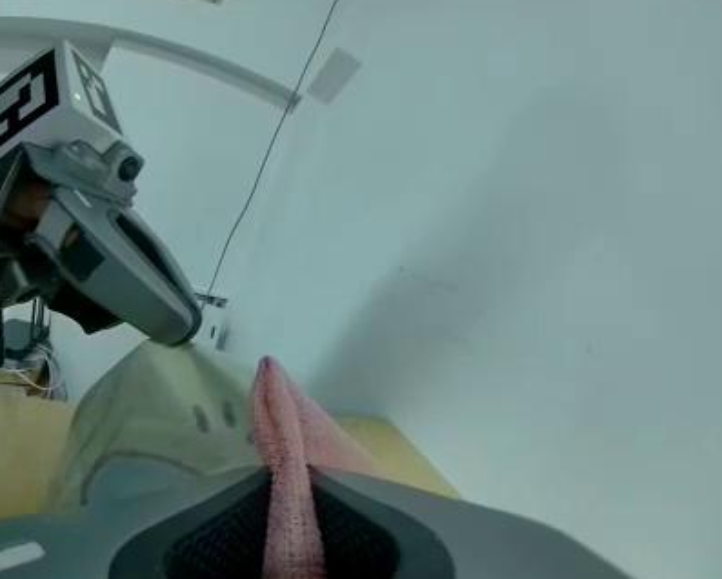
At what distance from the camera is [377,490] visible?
0.078 metres

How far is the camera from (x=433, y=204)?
1.700 feet

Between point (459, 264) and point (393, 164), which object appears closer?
point (459, 264)

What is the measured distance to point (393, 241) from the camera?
0.568 metres

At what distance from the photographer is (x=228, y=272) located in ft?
3.104

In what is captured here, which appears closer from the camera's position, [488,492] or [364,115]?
[488,492]

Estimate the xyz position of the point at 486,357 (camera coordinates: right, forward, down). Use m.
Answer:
(0.179, 0.380, 0.090)

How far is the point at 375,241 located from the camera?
607 millimetres

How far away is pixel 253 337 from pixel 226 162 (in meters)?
0.621

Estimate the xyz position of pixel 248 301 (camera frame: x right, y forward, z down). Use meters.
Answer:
(-0.430, 0.995, 0.039)

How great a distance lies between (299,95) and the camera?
873 millimetres

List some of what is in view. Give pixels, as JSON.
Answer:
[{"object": "pink cloth", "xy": [290, 492]}, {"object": "umbrella", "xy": [150, 403]}]

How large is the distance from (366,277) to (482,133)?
351 millimetres

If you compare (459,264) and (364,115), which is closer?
(459,264)

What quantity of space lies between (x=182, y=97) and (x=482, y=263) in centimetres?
96.8

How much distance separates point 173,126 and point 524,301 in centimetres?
102.0

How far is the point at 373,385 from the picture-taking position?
0.509 metres

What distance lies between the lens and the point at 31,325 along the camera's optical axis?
50.8cm
